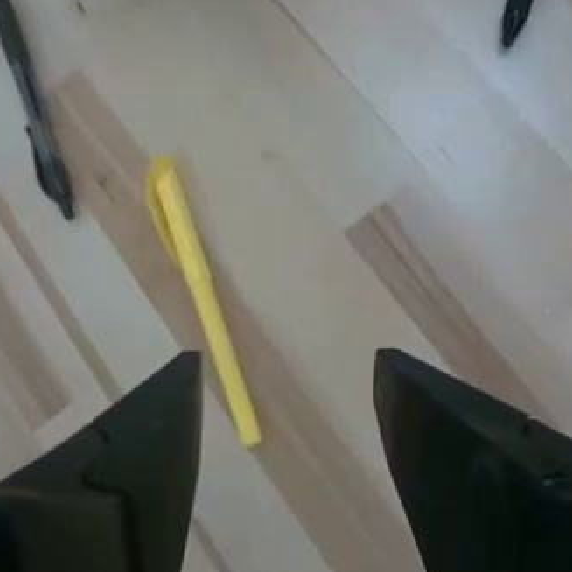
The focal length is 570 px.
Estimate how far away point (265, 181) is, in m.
0.259
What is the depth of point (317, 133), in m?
0.255
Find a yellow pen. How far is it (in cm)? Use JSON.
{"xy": [168, 207], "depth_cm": 26.0}
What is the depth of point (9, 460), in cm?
28.1
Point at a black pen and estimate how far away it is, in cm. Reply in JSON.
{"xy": [51, 172], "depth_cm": 28.0}
